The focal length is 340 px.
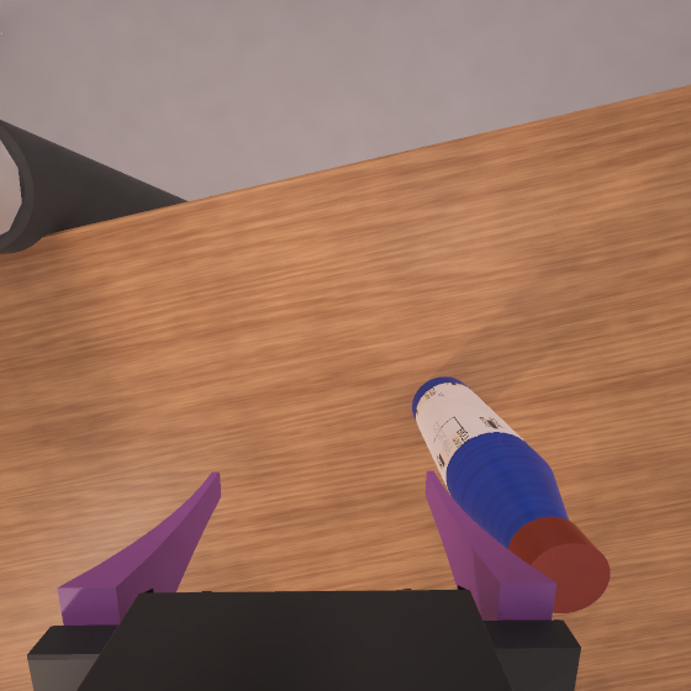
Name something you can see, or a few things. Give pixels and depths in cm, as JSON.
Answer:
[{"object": "bottle", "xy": [507, 490], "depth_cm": 14.6}]

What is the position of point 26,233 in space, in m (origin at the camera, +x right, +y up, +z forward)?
(-0.216, 0.075, 0.232)

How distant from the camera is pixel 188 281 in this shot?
252mm

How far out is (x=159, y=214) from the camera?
0.793 feet

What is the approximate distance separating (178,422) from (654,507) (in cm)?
40.9

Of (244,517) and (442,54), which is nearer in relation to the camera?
(244,517)

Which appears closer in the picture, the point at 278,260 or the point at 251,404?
the point at 278,260

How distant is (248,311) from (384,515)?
0.675ft

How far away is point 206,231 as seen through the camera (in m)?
0.244

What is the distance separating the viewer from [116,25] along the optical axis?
0.945 m

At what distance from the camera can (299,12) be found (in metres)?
0.940

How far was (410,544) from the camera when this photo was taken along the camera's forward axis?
0.992ft

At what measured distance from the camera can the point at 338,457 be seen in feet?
0.930

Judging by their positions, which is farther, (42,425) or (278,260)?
(42,425)

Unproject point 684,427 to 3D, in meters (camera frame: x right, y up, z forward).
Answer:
(0.276, -0.067, 0.279)

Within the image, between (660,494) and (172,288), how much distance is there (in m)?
0.433

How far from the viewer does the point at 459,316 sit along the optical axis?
259mm

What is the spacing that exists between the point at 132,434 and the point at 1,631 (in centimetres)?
24.9
